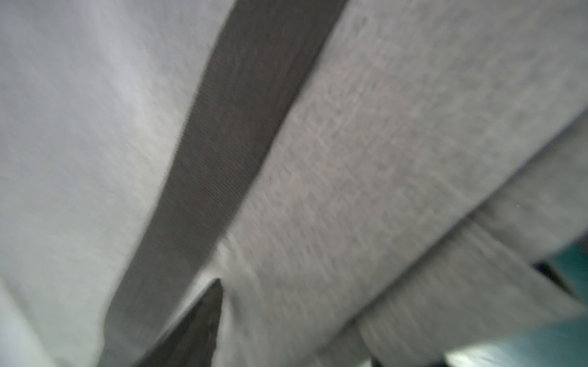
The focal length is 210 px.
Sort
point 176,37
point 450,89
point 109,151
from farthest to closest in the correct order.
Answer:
point 109,151
point 176,37
point 450,89

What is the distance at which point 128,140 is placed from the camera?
0.334 ft

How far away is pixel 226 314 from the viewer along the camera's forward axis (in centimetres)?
9.6

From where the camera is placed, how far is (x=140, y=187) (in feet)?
0.356

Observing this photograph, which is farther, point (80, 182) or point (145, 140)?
point (80, 182)

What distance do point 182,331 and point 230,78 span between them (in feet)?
0.280

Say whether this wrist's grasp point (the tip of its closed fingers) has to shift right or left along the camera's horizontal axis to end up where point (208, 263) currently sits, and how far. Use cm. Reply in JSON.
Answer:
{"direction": "left", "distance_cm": 4.3}

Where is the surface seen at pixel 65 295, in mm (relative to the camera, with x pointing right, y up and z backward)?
(-166, -80, -151)

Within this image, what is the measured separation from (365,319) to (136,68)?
13.1cm

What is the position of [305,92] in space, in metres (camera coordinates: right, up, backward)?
(0.005, 0.028, -0.071)

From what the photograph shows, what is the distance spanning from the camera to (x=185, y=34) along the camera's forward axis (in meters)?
0.081

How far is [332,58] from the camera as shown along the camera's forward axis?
6.5 centimetres

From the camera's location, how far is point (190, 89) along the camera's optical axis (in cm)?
8.7

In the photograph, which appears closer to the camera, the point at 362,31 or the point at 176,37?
the point at 362,31

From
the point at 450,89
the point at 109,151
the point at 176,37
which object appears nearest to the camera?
the point at 450,89

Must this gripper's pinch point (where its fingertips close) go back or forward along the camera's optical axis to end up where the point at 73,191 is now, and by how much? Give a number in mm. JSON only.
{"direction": "forward", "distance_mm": 29}

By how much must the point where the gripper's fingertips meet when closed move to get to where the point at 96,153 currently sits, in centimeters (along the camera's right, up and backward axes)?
(-10.5, 6.3, -1.5)

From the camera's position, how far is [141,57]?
8.8 cm

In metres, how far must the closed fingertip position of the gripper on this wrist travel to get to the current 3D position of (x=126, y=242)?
0.102

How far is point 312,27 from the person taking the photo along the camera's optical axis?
0.216 ft

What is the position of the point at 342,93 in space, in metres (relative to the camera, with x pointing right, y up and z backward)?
(0.016, 0.026, -0.066)

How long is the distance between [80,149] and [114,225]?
0.143ft

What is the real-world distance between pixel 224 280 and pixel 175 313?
2.00 inches

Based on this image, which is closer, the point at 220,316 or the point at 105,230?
the point at 220,316

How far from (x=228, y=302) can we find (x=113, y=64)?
4.48 inches

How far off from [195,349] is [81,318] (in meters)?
0.151

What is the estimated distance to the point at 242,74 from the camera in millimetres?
79
